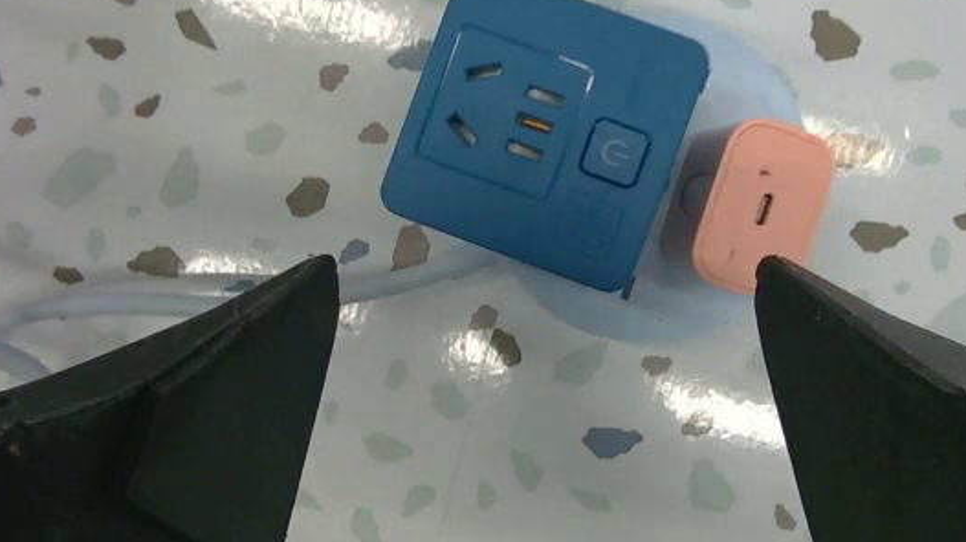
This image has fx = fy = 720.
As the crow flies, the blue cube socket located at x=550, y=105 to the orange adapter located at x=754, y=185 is 2.1 in.
